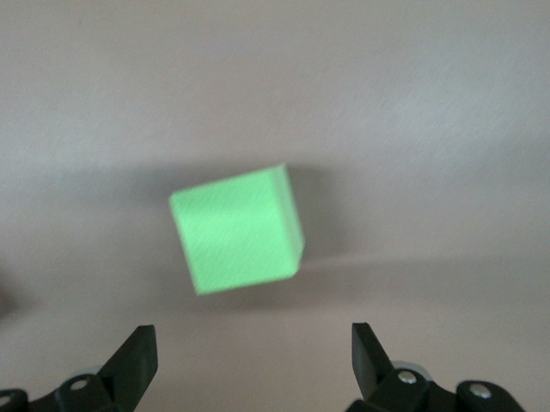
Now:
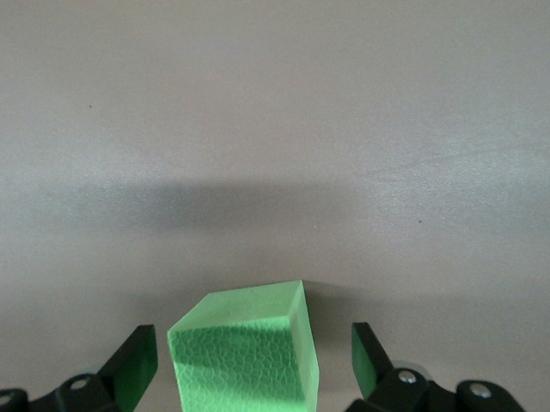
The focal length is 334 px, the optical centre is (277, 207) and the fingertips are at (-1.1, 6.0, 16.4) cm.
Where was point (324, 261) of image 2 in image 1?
[302, 143]
